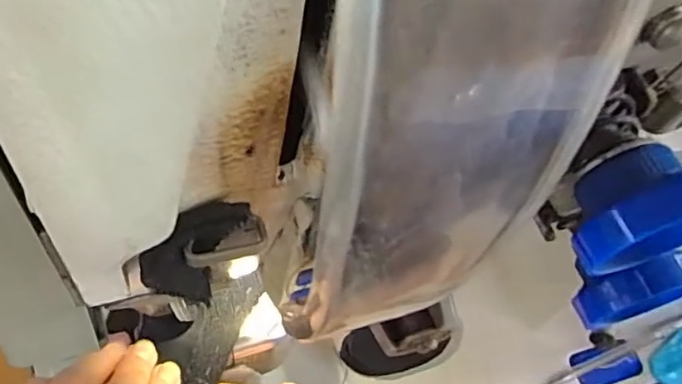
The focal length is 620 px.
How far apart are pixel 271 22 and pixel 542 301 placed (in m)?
0.460

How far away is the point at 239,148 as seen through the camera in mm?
115

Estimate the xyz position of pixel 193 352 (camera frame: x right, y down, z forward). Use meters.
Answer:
(-0.064, 0.069, 0.254)

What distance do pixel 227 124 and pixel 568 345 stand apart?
46.1cm

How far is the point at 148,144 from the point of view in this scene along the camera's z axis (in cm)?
9.8

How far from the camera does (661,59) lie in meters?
0.103

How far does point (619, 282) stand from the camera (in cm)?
12.3

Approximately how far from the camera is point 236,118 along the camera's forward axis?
10.7 centimetres

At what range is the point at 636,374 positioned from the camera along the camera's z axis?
51.0 centimetres

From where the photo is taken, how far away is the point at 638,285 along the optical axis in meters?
0.123

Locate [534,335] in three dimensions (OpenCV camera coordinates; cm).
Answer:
(14.8, 11.3, 50.2)

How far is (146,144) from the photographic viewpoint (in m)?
0.098

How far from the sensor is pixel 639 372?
0.510m

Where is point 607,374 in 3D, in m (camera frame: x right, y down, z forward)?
(0.201, 0.141, 0.499)
